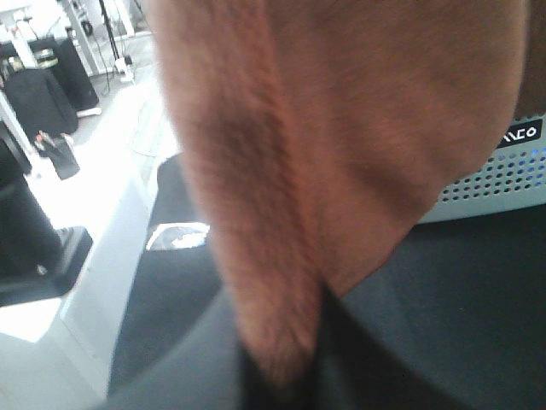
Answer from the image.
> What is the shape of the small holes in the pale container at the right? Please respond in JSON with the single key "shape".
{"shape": "round"}
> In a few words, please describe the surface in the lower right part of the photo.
A flat, dark surface
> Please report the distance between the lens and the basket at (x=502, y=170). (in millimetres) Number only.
465
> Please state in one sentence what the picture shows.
A blurry reddish-brown cloth hangs close to the camera above a dark surface, with part of a pale perforated container at the right and various dark objects in a bright area at the left.
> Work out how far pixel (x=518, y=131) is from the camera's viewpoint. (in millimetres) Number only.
440
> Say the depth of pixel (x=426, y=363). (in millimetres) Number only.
376
